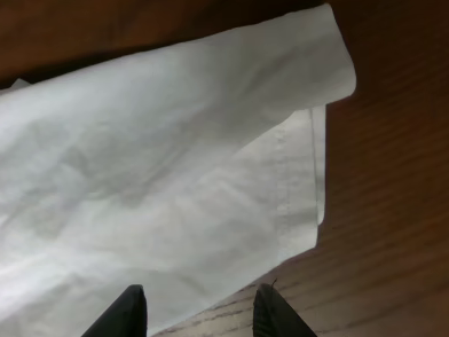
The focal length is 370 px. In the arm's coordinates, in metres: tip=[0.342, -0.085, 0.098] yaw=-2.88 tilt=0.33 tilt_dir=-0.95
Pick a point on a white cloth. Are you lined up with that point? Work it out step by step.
White cloth: pixel (126, 173)
Spot straight below the gripper: (225, 216)
Gap right in the picture ~ -0.055 m
Gap up in the picture ~ 0.022 m
Picture right, in the arm's axes = (cos(yaw), sin(yaw)) = (cos(-2.88), sin(-2.88)) = (-0.966, -0.259)
Picture up, in the arm's axes = (-sin(yaw), cos(yaw)) = (0.259, -0.966)
Move = gap right * picture right + gap up * picture up = -0.055 * (-0.966, -0.259) + 0.022 * (0.259, -0.966) = (0.059, -0.007) m
New position = tip + move = (0.342, -0.085) + (0.059, -0.007) = (0.401, -0.092) m
Length of the move = sqrt(0.059**2 + (-0.007)**2) = 0.059 m
Lined up (within 0.02 m)? 0.059 >= 0.02, so no
